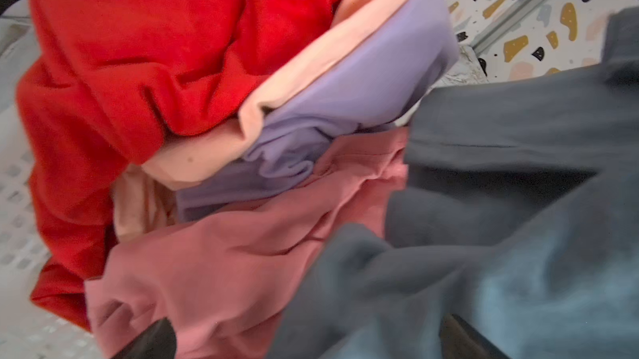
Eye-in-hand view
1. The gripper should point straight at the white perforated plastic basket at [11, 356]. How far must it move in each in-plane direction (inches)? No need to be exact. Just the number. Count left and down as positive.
8, 4
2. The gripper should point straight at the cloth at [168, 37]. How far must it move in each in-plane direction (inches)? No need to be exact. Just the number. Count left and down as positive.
3, -3
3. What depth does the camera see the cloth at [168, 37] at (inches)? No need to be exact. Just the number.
6
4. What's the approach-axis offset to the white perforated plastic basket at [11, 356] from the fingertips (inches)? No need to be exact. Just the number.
2
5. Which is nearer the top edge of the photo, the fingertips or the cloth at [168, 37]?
the cloth at [168, 37]
